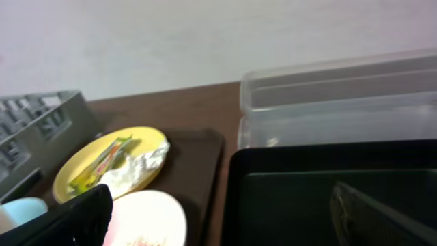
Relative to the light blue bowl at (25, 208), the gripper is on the right.
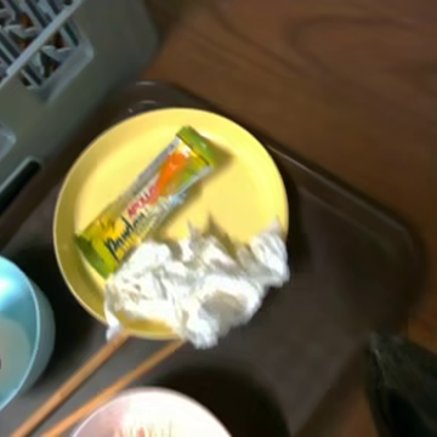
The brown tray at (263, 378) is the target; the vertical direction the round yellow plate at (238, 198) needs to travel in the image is down.
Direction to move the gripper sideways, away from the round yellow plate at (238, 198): left.
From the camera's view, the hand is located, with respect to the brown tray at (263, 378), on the left.
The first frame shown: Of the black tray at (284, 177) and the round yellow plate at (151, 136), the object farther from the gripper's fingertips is the round yellow plate.
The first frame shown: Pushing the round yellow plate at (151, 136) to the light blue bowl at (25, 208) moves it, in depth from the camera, closer
